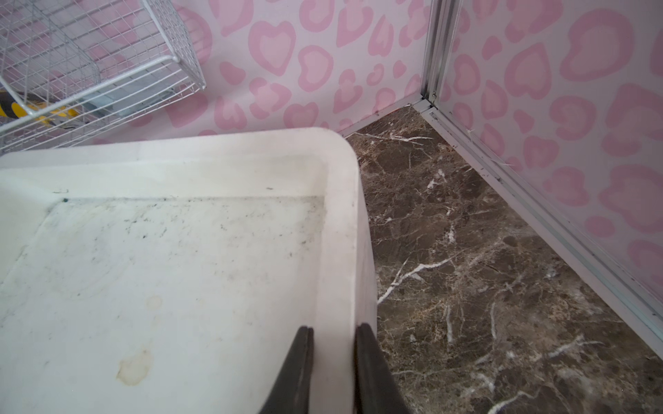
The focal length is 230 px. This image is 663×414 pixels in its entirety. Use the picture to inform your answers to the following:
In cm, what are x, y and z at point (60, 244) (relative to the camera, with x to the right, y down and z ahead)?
(-19.5, 2.5, 16.8)

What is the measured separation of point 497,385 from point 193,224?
36.0 cm

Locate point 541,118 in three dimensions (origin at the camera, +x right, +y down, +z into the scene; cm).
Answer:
(32.9, -12.9, 35.7)

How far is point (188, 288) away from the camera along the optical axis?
5.27 inches

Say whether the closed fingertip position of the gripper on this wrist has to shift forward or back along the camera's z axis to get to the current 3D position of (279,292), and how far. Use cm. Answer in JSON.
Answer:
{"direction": "forward", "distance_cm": 2.9}

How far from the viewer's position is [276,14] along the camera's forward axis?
1.087 ft

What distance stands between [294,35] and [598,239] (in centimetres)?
55.4

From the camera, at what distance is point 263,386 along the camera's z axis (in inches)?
4.25

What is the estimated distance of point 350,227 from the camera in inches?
3.86

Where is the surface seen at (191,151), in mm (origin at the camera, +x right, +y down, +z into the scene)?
(-81, -31, 136)

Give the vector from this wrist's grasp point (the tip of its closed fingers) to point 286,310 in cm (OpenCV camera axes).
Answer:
(-2.2, -0.1, 2.4)

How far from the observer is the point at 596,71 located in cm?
27.9

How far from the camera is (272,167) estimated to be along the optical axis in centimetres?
12.9

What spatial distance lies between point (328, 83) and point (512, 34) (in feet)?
0.96

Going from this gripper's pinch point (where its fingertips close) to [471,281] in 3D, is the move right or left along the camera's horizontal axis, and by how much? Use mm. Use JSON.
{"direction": "right", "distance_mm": 199}

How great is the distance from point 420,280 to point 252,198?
0.28m

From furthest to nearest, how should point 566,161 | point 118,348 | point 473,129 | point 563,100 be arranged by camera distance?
point 473,129
point 566,161
point 563,100
point 118,348

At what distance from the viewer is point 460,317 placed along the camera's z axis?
30.8 centimetres

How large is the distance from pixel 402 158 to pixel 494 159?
18.5 centimetres

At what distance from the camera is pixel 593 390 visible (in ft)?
0.83

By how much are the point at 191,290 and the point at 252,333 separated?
0.05m

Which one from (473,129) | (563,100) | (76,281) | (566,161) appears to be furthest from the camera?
(473,129)

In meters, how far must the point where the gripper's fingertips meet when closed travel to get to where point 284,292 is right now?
0.04

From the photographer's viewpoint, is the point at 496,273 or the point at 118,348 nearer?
the point at 118,348

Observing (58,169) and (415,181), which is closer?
(58,169)

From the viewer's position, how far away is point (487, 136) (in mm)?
465

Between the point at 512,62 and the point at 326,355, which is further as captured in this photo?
the point at 512,62
